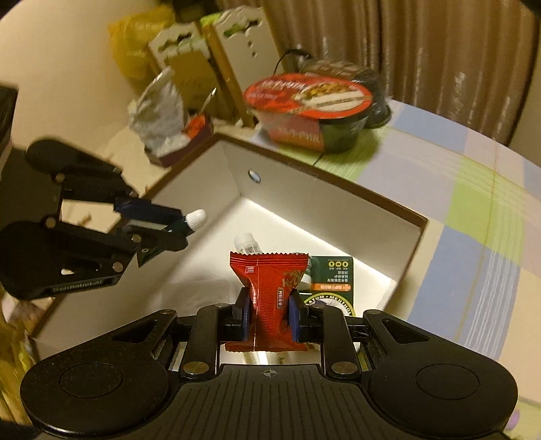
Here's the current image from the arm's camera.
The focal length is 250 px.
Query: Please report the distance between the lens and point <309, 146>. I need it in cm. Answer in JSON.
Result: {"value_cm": 37.7}
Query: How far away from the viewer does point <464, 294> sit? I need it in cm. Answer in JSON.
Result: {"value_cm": 22.5}
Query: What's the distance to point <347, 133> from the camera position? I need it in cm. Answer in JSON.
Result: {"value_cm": 32.6}
